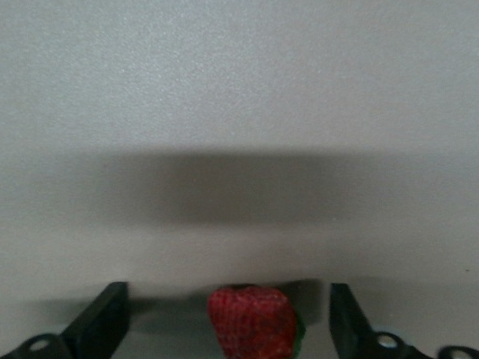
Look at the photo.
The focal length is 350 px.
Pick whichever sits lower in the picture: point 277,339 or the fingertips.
point 277,339

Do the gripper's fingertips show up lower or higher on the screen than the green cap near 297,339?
higher

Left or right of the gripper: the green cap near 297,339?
right

